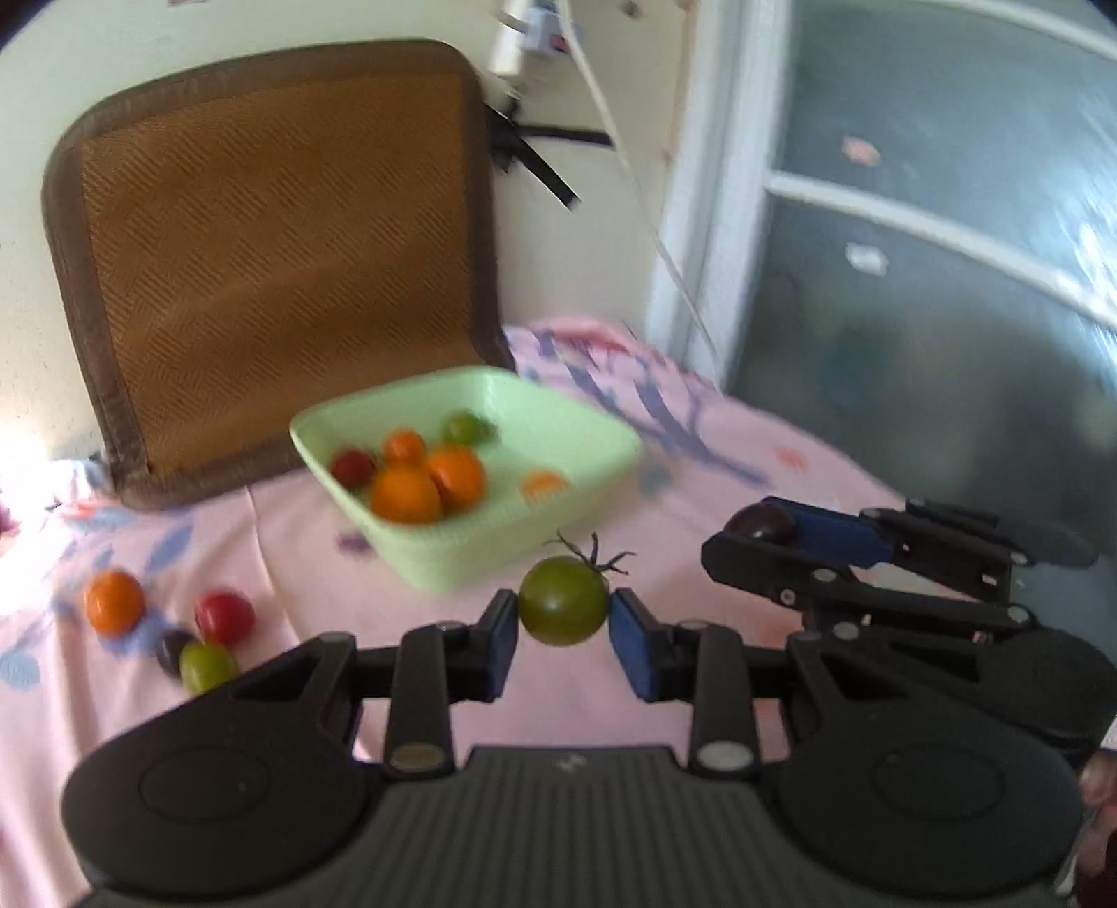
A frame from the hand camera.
In the real scene, the pale green bowl at pixel (531, 538) and the green tomato at pixel (563, 599) are separated by 0.132 metres, point to point.
The green tomato is at a depth of 0.139 metres.
Looking at the pale green bowl and the brown woven mat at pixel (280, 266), the one further back is the brown woven mat.
From the image, the width of the green tomato is estimated at 0.024 metres.
